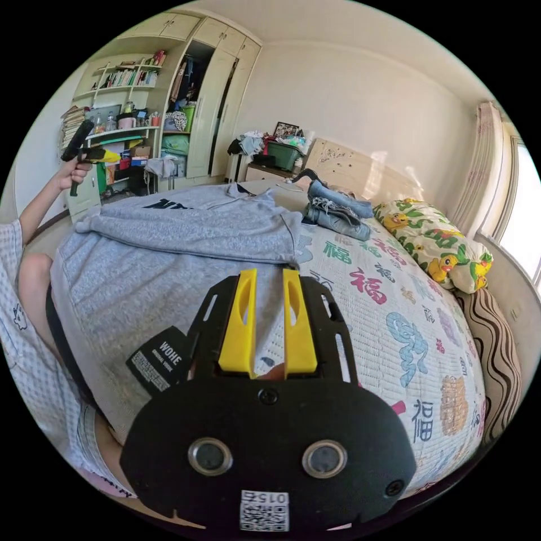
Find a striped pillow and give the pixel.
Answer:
[496,349]

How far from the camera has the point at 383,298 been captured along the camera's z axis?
0.39 meters

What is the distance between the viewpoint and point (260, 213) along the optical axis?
0.57 m

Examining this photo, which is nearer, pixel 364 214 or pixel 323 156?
pixel 364 214

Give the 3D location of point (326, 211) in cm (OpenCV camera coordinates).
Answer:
(24.9, -26.0, 63.2)

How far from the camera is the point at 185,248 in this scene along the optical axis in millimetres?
315

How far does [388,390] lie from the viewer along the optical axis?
19.1 centimetres

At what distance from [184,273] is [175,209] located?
301 mm

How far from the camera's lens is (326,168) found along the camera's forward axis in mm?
1963

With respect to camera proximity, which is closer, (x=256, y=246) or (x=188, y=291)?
(x=188, y=291)

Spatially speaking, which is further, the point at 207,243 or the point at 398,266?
the point at 398,266

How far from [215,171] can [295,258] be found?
3.09 meters

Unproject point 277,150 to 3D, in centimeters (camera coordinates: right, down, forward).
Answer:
(12.9, -173.3, 187.5)

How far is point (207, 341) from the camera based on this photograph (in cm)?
6.7

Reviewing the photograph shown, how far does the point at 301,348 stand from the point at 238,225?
1.428ft

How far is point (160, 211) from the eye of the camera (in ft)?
1.36

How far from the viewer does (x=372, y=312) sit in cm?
33.2

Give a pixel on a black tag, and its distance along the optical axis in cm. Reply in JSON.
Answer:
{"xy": [158, 360], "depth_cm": 14.6}

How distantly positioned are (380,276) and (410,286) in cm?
19.1
